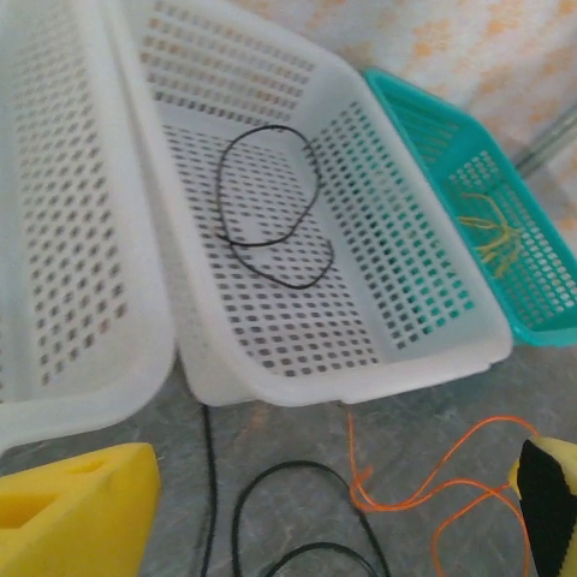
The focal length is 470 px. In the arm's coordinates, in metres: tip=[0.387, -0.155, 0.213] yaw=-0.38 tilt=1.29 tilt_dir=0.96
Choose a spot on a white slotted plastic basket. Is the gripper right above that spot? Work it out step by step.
White slotted plastic basket: pixel (404, 315)
Going straight down, the gripper lands: below the picture
Error right in the picture ≈ 0.190 m
Error up in the picture ≈ 0.237 m
Picture right, in the arm's axes = (cos(yaw), sin(yaw)) = (cos(-0.38), sin(-0.38)) = (0.929, -0.371)
Picture up, in the arm's axes = (-sin(yaw), cos(yaw)) = (0.371, 0.929)
Move = error right × picture right + error up × picture up = 0.190 × (0.929, -0.371) + 0.237 × (0.371, 0.929) = (0.264, 0.150) m
New position = tip + move = (0.387, -0.155) + (0.264, 0.150) = (0.651, -0.005) m
Distance to move = √(0.264² + 0.150²) = 0.304 m
Lined up (within 0.02 m)? 0.304 ≥ 0.02, so no
